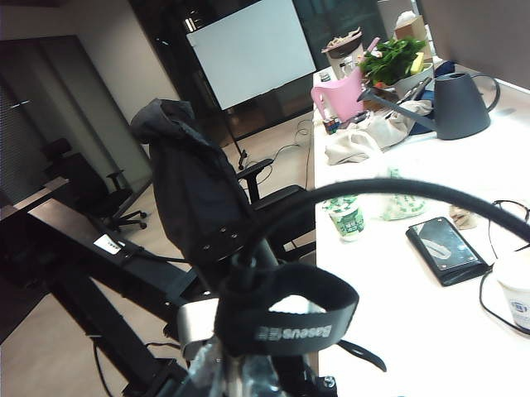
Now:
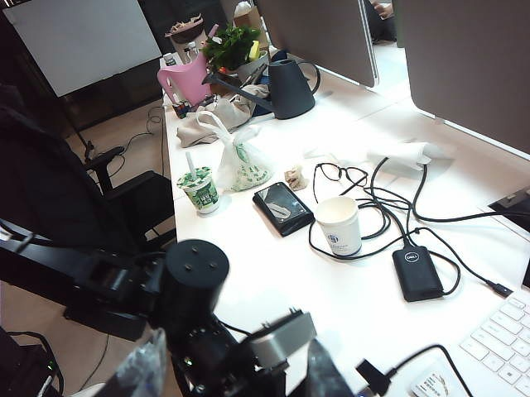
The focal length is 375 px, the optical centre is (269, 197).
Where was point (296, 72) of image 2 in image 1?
[470, 87]
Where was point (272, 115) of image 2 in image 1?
[434, 134]
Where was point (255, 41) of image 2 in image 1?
[419, 53]
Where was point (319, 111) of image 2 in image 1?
[496, 132]
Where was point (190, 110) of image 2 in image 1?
[340, 126]
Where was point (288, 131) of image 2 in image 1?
[454, 155]
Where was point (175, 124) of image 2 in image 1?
[324, 141]
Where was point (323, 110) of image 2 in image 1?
[501, 131]
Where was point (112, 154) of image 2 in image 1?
[262, 165]
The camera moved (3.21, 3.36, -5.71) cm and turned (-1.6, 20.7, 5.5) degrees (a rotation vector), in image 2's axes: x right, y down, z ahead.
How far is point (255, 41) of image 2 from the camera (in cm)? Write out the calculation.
Match in image 1: (419, 53)
Lens distortion: small
With the camera's turn undone = (419, 53) rotated by (1.6, -20.7, -5.5) degrees = (263, 44)
Parallax in x = 263 - 255 = 8 px, too small to triangulate
Depth by eye ≈ 159.8 cm
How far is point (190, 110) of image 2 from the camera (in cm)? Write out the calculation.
Match in image 1: (340, 126)
Lens distortion: small
With the camera's turn undone = (340, 126) rotated by (1.6, -20.7, -5.5) degrees = (195, 115)
Parallax in x = 195 - 190 = 5 px, too small to triangulate
Depth by eye ≈ 166.2 cm
